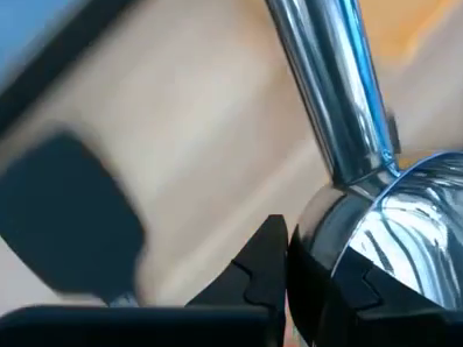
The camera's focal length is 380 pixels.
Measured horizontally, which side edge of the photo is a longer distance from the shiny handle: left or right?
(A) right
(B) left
B
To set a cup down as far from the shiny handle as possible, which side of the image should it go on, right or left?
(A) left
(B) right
A
